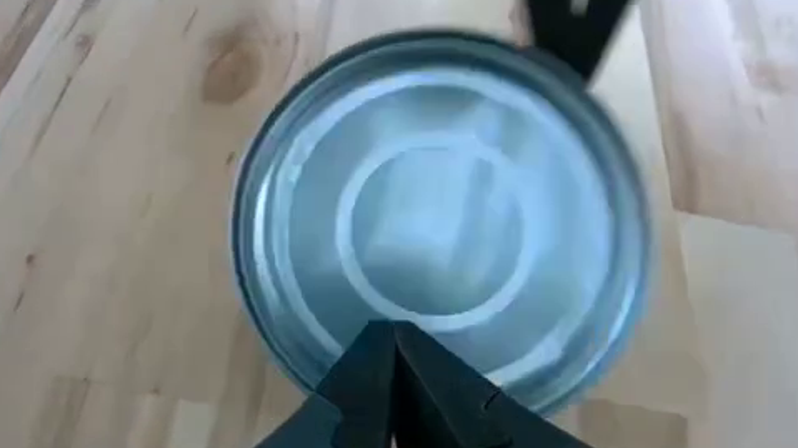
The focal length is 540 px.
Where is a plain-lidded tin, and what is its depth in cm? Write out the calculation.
Position in the image: (443, 209)
Edges: (236, 196), (650, 236)
Size in pixels = √((650 - 236)² + (236 - 196)²) = 416 px
Real size ≈ 8.8 cm
Depth = focal length × real size / size in pixels = 540 × 8.8 / 416 = 11.4 cm
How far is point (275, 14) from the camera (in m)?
0.165
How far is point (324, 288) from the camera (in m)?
0.111
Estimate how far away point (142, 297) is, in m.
0.124
